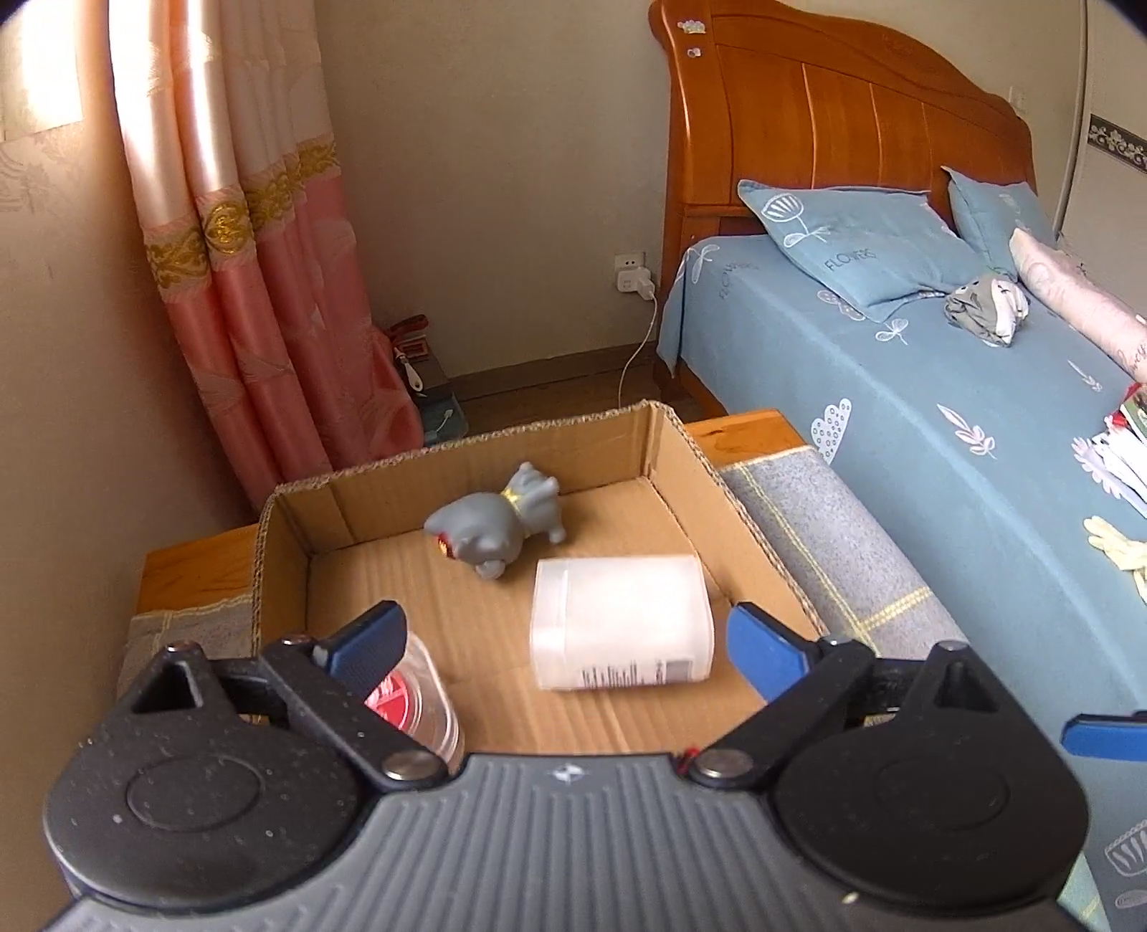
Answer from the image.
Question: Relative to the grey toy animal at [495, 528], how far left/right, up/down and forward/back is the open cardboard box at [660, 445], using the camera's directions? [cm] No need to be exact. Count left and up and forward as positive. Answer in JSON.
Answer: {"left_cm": -10, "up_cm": 5, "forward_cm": 6}

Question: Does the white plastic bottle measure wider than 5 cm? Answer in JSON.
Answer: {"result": true}

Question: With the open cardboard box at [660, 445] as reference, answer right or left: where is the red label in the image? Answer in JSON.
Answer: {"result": "left"}

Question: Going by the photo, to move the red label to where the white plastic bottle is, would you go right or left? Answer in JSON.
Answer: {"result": "right"}

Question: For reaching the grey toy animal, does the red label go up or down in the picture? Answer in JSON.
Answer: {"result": "up"}

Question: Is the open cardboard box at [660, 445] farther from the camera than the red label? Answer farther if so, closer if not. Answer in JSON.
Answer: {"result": "farther"}

